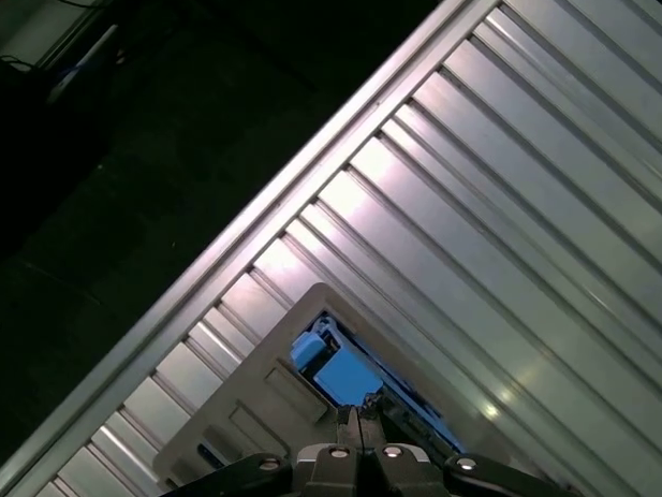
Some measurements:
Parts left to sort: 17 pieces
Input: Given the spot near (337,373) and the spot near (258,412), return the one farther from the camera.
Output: The spot near (258,412)
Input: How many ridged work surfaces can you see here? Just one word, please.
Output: One
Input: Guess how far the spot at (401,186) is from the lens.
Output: 36.2 cm
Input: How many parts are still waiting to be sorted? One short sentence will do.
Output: There are 17 pieces left to sort.
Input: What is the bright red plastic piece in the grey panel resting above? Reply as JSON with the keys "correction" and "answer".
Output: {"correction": "The bright plastic piece is blue, not red.", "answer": "The grey panel it sits in is lying on a ridged metal surface."}
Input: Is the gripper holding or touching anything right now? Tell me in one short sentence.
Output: Its fingertips are close together over the blue and black part, but I can't tell for sure whether they are gripping it.
